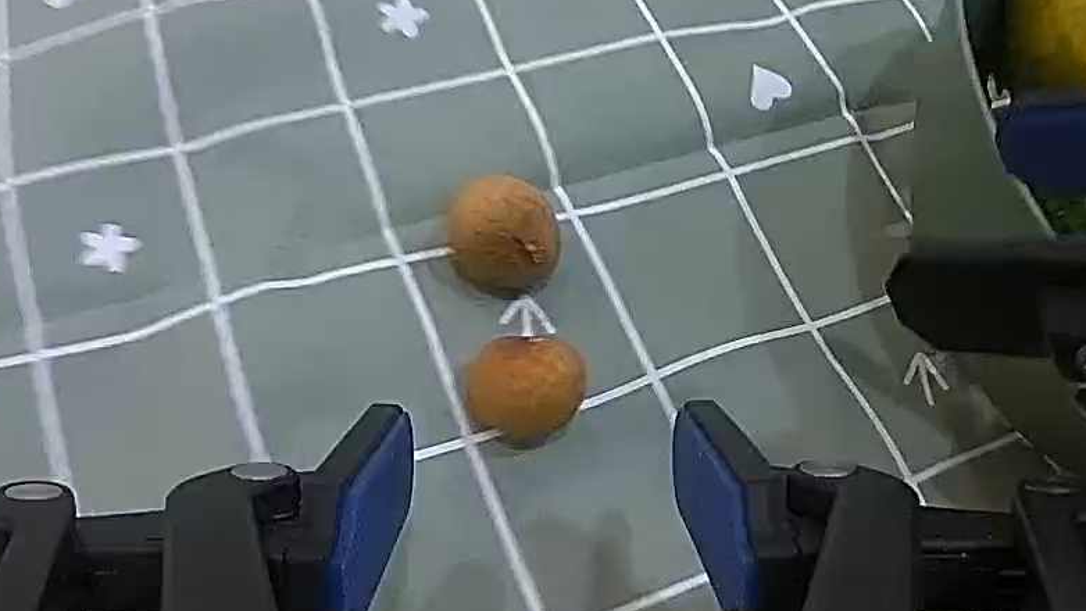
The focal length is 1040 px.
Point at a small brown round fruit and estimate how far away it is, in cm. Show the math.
Location: (502, 221)
Endpoints: (503, 175), (503, 293)
Size in pixels = 293 − 175 = 118 px
True size ≈ 2.8 cm
Distance = focal length × true size / size in pixels = 1040 × 2.8 / 118 = 24.7 cm
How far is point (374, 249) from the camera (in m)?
0.256
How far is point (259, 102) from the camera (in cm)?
27.7
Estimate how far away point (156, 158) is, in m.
0.262
